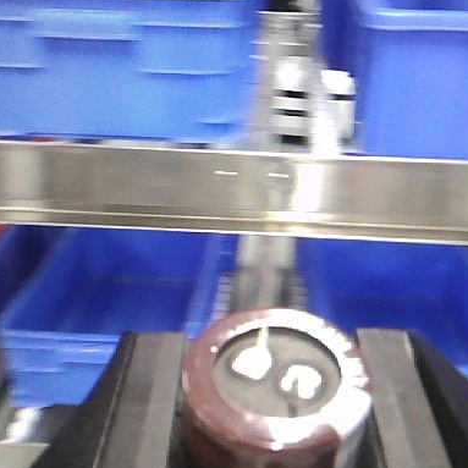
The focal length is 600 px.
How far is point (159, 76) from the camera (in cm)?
67.6
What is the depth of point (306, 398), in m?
0.10
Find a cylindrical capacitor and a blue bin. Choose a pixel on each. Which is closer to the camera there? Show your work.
Cylindrical capacitor: pixel (275, 384), depth ≈ 9.6 cm
Blue bin: pixel (424, 288), depth ≈ 109.9 cm
Compare the depths: 9.6 < 109.9
Answer: cylindrical capacitor
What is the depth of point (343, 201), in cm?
65.1
